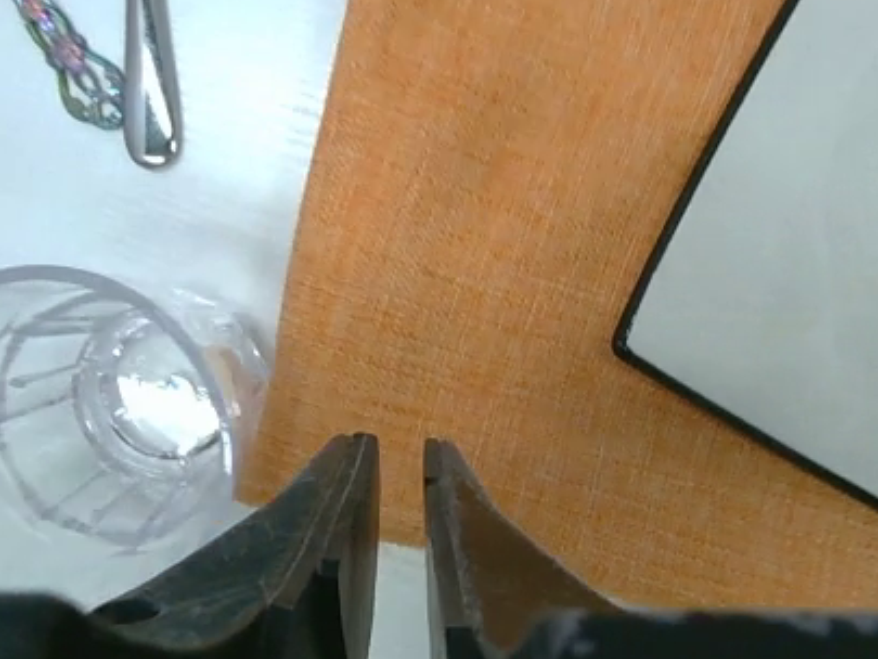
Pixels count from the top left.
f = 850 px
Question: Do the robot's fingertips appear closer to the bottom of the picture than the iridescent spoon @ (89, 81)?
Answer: Yes.

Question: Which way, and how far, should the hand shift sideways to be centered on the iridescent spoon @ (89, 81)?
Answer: Just about 10.3 centimetres left.

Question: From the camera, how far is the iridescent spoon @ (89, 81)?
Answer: 26.6 centimetres, roughly.

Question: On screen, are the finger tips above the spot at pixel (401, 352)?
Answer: No.

